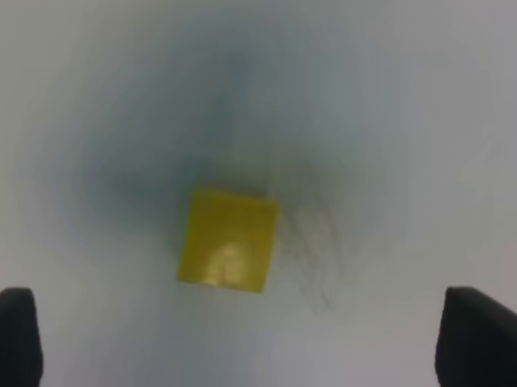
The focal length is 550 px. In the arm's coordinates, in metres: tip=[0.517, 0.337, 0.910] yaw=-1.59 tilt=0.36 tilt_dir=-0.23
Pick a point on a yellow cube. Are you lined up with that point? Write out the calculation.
Yellow cube: pixel (231, 226)
Going straight down, the gripper lands at: (213, 225)
Error right in the picture ≈ 0.007 m
Error up in the picture ≈ -0.001 m
Picture right, in the arm's axes = (cos(yaw), sin(yaw)) = (cos(-1.59), sin(-1.59)) = (-0.019, -1.000)
Picture up, in the arm's axes = (-sin(yaw), cos(yaw)) = (1.000, -0.019)
Move = error right · picture right + error up · picture up = 0.007 · (-0.019, -1.000) + (-0.001) · (1.000, -0.019) = (-0.001, -0.007) m
New position = tip + move = (0.517, 0.337) + (-0.001, -0.007) = (0.516, 0.330) m
Distance to move = √((-0.001)² + (-0.007)²) = 0.007 m
Lined up (within 0.02 m)? 0.007 < 0.02, so yes
